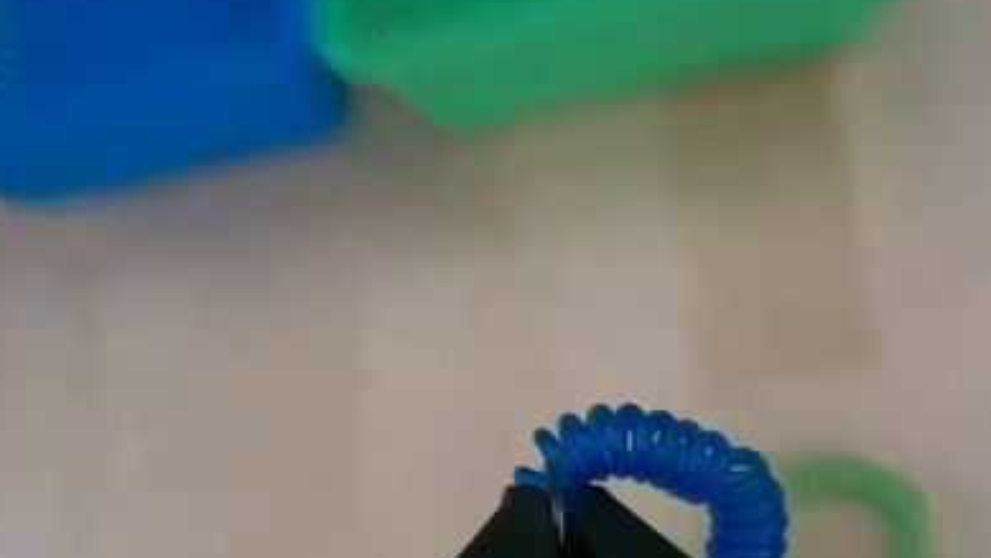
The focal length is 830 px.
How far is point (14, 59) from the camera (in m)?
0.295
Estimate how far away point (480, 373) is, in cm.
23.7
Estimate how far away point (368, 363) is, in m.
0.247
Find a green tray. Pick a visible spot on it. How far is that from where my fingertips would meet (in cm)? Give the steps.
Where the fingertips would meet: pixel (557, 532), depth: about 11.0 cm
Green tray: pixel (500, 19), depth: about 18.9 cm
Ahead = object depth - fingertip depth = 18.9 - 11.0 = 7.9 cm
Right of the fingertips: about -0.6 cm
Down from the fingertips: about -10.4 cm
Distance = sqrt(ahead^2 + right^2 + down^2) = sqrt(7.9^2 + (-0.6)^2 + (-10.4)^2) = 13.1 cm
